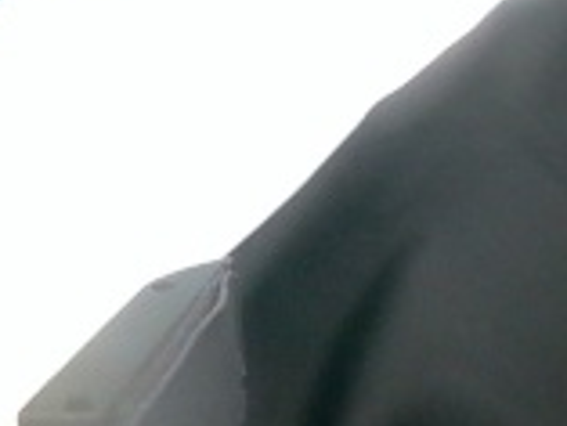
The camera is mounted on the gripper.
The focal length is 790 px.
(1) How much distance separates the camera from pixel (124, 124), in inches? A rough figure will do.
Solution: about 9 inches
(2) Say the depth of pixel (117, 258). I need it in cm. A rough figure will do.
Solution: about 21 centimetres
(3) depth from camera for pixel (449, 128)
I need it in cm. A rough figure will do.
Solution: about 21 centimetres
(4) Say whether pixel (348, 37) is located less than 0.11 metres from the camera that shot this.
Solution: no
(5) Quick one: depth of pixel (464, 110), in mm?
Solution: about 215 millimetres
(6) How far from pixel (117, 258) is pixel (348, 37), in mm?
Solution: about 96 millimetres
